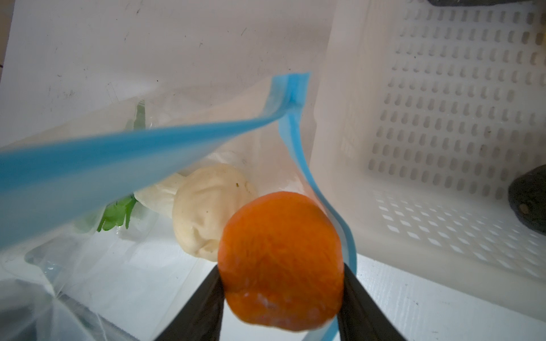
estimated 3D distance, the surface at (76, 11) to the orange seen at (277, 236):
50.1 cm
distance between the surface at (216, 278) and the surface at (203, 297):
1.1 cm
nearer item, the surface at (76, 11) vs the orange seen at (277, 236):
the orange seen at (277, 236)
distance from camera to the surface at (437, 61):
18.4 cm
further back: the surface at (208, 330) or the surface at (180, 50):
the surface at (180, 50)
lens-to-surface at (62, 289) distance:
30.4 cm
